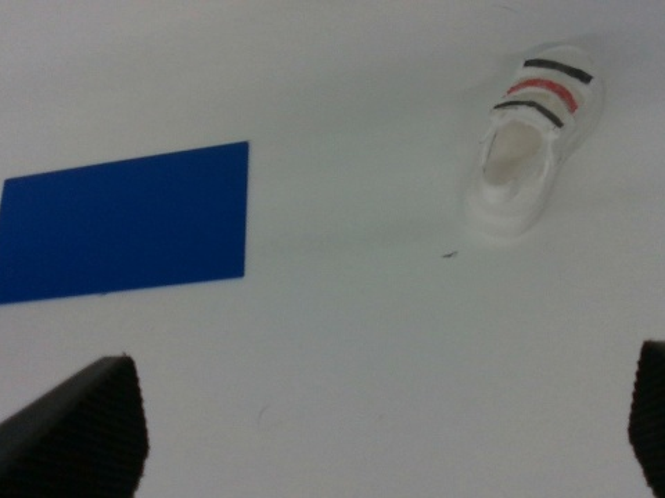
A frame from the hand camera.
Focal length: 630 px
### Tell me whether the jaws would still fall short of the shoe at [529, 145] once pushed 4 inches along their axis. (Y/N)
Y

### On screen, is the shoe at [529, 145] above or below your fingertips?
Above

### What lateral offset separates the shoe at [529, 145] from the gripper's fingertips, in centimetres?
Right by 9 centimetres

